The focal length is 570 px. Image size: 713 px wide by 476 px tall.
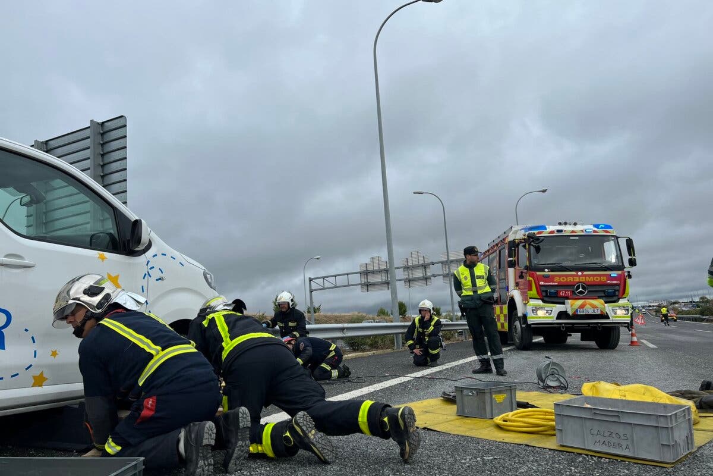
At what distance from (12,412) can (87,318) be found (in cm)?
75

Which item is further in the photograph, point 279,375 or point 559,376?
point 559,376

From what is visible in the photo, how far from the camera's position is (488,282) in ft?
26.8

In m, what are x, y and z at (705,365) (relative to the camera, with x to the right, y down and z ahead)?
(5.12, 1.86, 8.38)

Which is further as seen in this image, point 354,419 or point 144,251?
point 144,251

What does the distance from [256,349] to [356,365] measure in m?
6.56

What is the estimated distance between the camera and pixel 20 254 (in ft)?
11.5

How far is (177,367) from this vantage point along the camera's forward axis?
10.3 feet

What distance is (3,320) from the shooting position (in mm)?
3340

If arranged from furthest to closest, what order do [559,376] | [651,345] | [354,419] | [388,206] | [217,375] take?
1. [388,206]
2. [651,345]
3. [559,376]
4. [217,375]
5. [354,419]

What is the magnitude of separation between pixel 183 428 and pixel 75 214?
1960mm

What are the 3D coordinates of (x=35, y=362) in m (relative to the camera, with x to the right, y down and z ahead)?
(-1.98, 0.77, 3.53)

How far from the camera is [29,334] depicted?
3.50 m

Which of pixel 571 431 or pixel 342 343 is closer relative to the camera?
pixel 571 431

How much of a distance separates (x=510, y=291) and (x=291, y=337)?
21.1ft

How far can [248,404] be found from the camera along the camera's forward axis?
3.49m

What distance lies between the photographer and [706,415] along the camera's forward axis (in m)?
4.38

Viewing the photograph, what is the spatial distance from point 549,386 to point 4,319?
16.5 ft

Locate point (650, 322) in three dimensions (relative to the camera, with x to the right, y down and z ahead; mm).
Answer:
(27330, 7876, 53156)

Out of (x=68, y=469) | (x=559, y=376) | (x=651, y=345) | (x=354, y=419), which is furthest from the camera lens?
(x=651, y=345)

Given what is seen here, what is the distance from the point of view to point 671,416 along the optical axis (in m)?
3.09

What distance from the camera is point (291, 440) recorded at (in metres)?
3.31

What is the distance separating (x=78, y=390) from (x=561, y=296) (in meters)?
9.79
